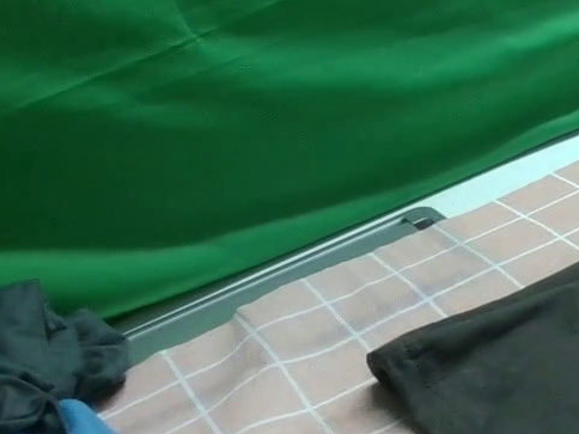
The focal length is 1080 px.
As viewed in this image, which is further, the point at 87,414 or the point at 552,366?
the point at 87,414

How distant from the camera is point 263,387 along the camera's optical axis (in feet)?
1.98

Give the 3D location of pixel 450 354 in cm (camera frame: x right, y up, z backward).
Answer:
(8.3, -7.2, -55.9)

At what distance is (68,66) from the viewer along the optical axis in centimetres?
64.8

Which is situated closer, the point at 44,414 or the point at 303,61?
the point at 44,414

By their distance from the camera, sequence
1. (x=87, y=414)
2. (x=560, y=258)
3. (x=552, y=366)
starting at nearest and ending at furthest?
(x=552, y=366) < (x=87, y=414) < (x=560, y=258)

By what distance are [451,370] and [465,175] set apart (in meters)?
0.24

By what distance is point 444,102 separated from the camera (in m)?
0.74

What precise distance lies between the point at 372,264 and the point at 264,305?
0.07 meters

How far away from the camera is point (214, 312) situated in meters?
0.70

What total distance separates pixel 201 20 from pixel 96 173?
4.47 inches

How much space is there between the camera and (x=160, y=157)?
0.68m

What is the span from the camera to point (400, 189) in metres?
0.75

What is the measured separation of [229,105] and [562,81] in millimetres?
253

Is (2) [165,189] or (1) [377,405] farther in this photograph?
(2) [165,189]

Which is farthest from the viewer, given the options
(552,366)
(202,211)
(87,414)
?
(202,211)

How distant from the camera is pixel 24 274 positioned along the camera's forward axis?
0.67 metres

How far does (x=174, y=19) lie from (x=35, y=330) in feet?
0.67

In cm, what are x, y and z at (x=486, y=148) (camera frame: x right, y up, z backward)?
(14.1, 4.9, -76.4)

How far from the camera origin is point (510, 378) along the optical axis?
0.54m

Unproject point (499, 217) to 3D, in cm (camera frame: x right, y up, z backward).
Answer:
(13.9, 0.0, -70.5)

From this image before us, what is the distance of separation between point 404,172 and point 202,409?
23.6 cm

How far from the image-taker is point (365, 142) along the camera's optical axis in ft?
2.39
